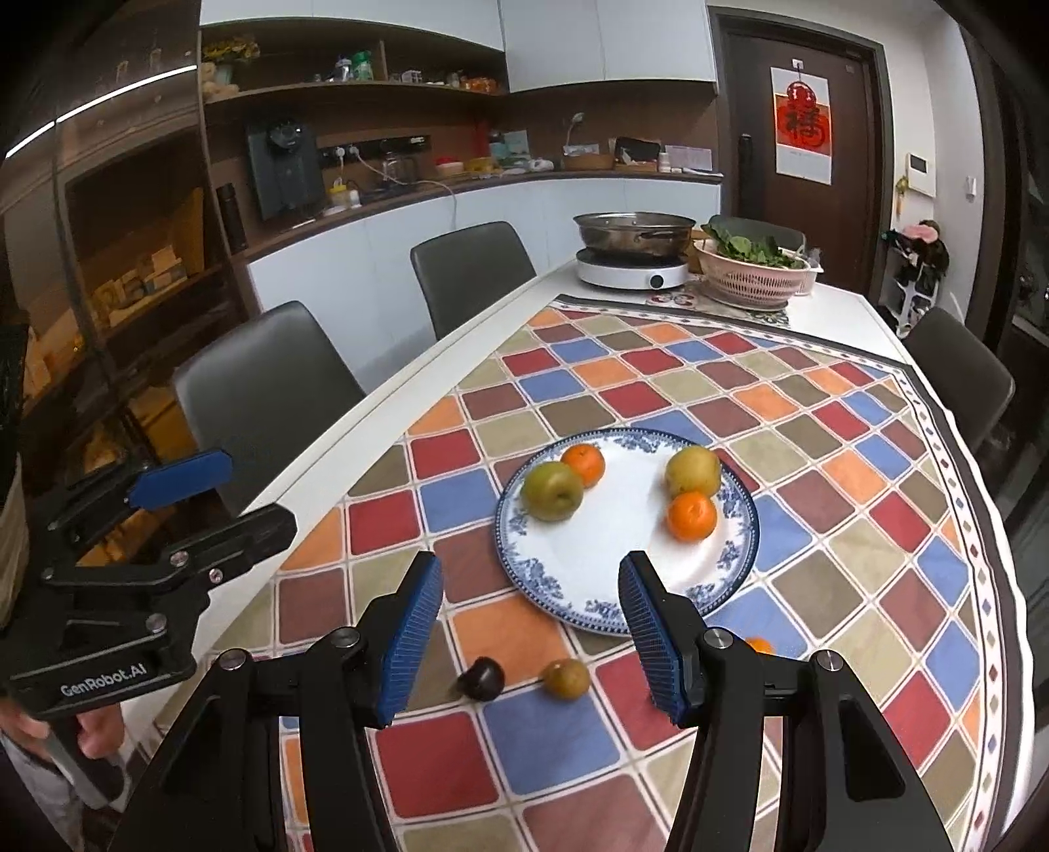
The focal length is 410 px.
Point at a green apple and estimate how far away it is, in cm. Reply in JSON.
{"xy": [551, 492], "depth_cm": 30.9}
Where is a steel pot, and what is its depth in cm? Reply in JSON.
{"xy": [635, 234], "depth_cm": 66.2}
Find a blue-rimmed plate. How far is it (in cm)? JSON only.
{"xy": [566, 563], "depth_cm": 29.6}
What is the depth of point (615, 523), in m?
0.32
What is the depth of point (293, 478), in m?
0.41
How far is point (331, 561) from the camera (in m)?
0.32
